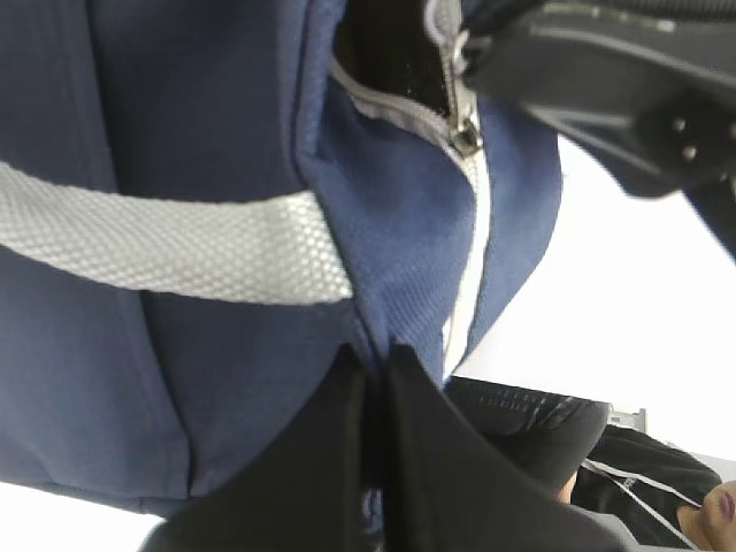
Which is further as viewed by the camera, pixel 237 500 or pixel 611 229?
pixel 611 229

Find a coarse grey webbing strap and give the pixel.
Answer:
[174, 246]

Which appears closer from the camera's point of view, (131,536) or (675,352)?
(131,536)

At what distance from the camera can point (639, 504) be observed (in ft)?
3.737

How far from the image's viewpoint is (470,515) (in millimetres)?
61

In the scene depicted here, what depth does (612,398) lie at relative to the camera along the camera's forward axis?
0.709 m

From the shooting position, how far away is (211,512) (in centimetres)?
6.1

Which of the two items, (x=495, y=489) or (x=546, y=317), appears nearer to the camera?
(x=495, y=489)

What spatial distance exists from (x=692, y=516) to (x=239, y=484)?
128.9cm

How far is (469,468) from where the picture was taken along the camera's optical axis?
74mm

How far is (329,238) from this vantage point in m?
0.103

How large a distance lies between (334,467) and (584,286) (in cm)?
61.2

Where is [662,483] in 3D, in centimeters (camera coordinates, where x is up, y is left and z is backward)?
(-45.5, -59.3, -114.8)

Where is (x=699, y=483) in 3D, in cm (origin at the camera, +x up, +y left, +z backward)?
(-44.7, -65.5, -112.7)

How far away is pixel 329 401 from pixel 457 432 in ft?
0.069

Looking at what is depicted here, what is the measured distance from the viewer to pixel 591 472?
4.014ft

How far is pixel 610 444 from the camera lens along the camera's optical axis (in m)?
1.256

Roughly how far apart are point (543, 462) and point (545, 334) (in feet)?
1.056
